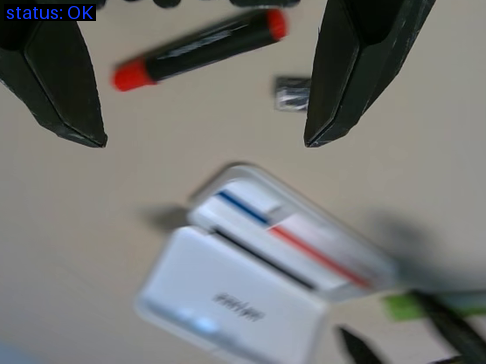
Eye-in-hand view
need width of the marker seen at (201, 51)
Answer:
0.6 inches.
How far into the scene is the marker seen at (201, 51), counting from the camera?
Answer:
7.6 inches.
